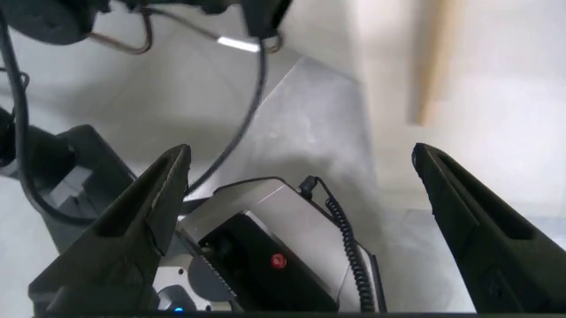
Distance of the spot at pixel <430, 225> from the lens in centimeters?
~64.9 centimeters

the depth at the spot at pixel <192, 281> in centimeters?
~43.1 centimeters

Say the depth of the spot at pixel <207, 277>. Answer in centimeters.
~44.3 centimeters

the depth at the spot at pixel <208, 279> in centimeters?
~44.2 centimeters

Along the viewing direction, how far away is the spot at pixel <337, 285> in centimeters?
~60.7 centimeters

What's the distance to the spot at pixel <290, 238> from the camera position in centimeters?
~66.6 centimeters

